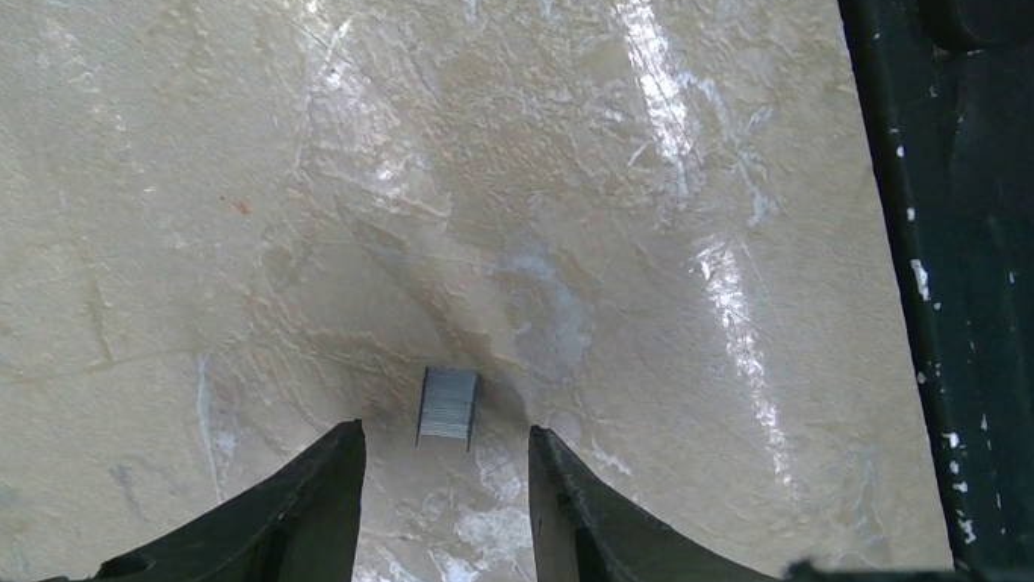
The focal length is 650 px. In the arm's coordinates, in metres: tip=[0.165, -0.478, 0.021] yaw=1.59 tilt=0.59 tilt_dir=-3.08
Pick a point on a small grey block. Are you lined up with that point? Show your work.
Small grey block: at (445, 413)
Where the gripper would land: (448, 426)
Offset right in the image ≈ -0.001 m
Offset up in the image ≈ 0.004 m
Image right, in the arm's axes = (cos(yaw), sin(yaw)) = (cos(1.59), sin(1.59)) = (-0.019, 1.000)
Image up, in the arm's axes = (-sin(yaw), cos(yaw)) = (-1.000, -0.019)
Move = offset right × image right + offset up × image up = -0.001 × (-0.019, 1.000) + 0.004 × (-1.000, -0.019) = (-0.004, -0.001) m
New position = tip + move = (0.165, -0.478) + (-0.004, -0.001) = (0.161, -0.479) m
Length of the move = √((-0.004)² + (-0.001)²) = 0.004 m
Lined up (within 0.02 m)? 0.004 < 0.02, so yes
